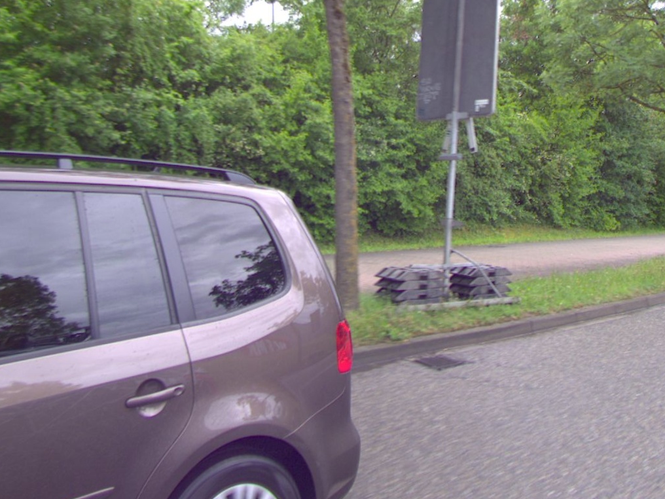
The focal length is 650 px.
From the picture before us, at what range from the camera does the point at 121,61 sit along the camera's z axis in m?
12.6

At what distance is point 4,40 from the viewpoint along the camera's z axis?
1128cm

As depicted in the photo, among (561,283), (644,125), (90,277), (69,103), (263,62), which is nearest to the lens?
(90,277)

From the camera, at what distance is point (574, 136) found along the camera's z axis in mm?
24276

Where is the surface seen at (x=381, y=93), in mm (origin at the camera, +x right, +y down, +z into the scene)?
(1403, -4305, 18318)

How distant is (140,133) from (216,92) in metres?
1.92

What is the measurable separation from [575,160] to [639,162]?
4.47 metres

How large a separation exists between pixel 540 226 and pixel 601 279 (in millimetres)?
13268

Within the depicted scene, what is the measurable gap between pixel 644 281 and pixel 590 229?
15.1 metres

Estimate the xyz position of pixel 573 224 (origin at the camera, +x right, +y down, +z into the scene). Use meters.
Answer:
(9.23, -0.93, 24.80)

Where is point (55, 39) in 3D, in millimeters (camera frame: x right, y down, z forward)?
(-5196, -3781, 11976)

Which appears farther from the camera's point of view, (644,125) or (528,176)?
(644,125)

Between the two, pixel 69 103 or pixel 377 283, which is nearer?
pixel 377 283

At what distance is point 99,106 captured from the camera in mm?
11687

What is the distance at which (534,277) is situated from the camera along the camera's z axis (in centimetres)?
1020

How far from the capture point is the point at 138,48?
12.7m

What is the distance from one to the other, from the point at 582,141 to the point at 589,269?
14809 mm

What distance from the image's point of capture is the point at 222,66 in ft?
48.0

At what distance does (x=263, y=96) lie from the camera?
1427 centimetres

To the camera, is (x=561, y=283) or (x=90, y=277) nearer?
(x=90, y=277)

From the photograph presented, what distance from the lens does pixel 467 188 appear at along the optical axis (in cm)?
1960

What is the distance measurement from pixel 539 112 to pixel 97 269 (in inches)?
958

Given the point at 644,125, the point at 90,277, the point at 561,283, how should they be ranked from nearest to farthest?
1. the point at 90,277
2. the point at 561,283
3. the point at 644,125
